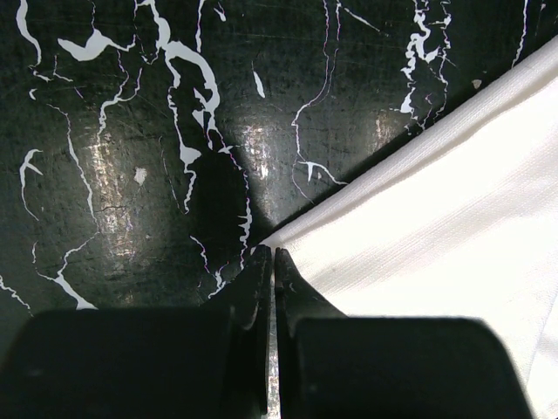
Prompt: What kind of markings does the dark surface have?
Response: It has irregular, pale, vein-like streaks and patches, like marble.

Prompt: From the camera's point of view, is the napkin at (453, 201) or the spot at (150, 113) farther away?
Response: The napkin at (453, 201) is further.

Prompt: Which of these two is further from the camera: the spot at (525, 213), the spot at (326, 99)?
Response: My answer is the spot at (525, 213).

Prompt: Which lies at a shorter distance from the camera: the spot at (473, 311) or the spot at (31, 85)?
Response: It's the spot at (31, 85).

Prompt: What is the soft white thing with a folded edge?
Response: A white cloth

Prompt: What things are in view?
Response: A white cloth, a dark marbled surface and black gripper fingers

